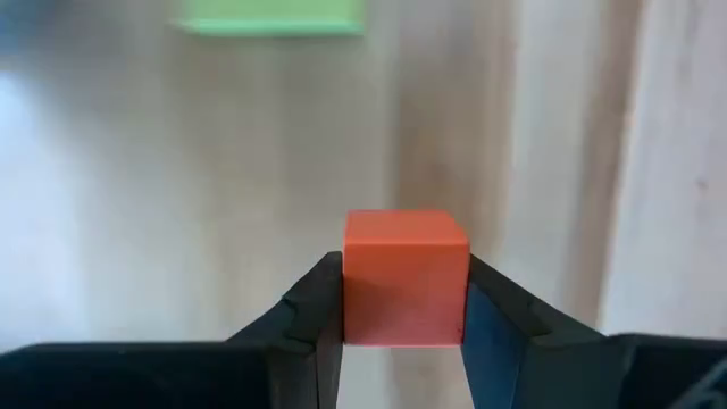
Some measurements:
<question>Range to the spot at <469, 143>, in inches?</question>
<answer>5.6 inches</answer>
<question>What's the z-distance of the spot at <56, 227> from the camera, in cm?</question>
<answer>15.7 centimeters</answer>
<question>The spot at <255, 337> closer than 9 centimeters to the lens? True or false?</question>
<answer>true</answer>
